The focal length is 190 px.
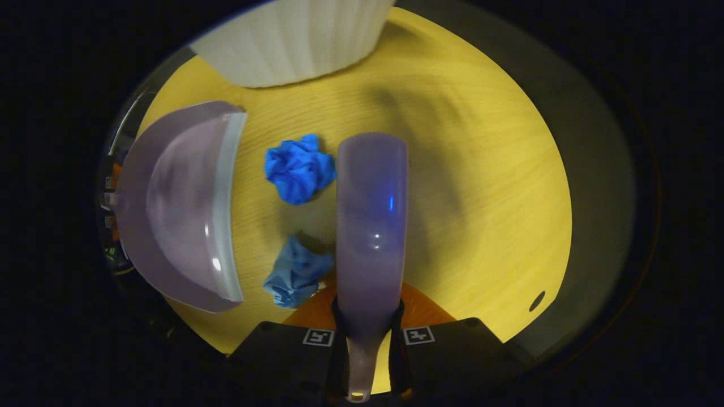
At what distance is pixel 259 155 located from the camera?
126 mm

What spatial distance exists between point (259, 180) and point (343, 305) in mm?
120

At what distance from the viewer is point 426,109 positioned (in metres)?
0.133

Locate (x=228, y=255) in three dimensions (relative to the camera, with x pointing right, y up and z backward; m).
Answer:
(-0.126, -0.050, -0.130)

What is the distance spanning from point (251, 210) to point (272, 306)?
10.7 centimetres

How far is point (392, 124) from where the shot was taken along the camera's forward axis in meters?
0.132

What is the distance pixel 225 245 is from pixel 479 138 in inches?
10.63

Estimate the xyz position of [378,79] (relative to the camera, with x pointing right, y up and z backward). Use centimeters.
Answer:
(1.4, 13.5, -12.8)

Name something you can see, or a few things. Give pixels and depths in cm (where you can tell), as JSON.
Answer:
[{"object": "lilac broom", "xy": [371, 225], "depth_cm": 8.2}, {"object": "worktop", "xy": [481, 186], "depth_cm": 14.3}, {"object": "crumpled blue paper balls", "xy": [298, 168]}]

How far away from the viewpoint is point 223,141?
121 millimetres

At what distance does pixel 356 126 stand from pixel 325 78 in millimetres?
69

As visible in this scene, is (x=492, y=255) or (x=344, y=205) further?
(x=492, y=255)

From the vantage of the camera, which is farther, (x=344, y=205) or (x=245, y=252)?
(x=245, y=252)

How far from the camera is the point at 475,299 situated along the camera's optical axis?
15.4cm

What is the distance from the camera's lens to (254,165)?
4.98 inches

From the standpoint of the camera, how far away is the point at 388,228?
8.3 cm

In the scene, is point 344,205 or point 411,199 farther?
point 411,199

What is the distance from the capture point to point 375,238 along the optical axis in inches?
3.23
